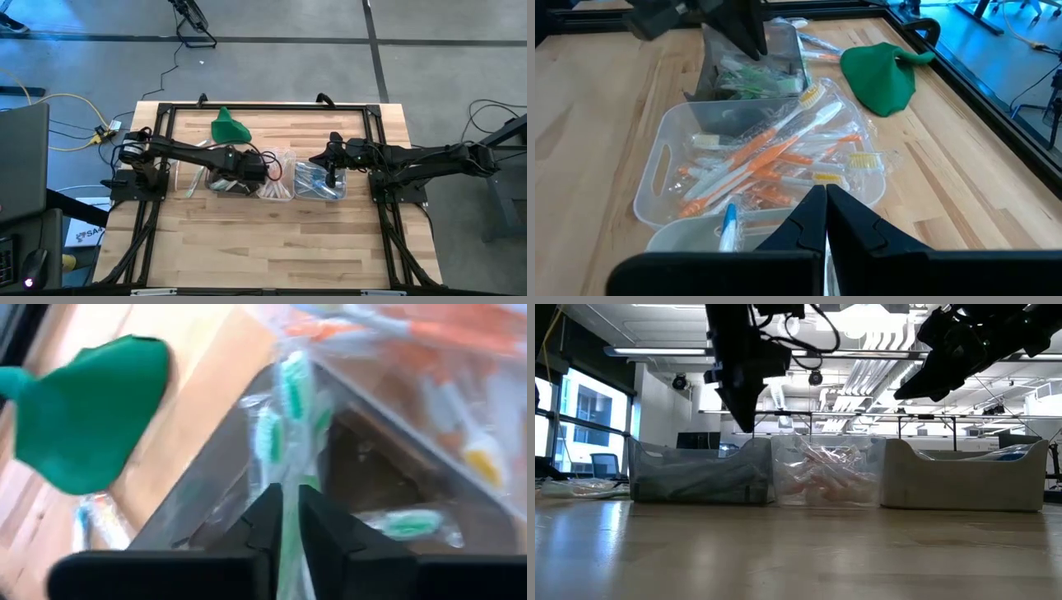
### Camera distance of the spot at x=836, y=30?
23.4 inches

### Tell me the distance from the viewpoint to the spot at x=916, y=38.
21.6 inches

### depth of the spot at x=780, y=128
9.8 inches

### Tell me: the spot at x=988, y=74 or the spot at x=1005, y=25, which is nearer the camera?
the spot at x=988, y=74

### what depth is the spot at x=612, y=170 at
12.4 inches

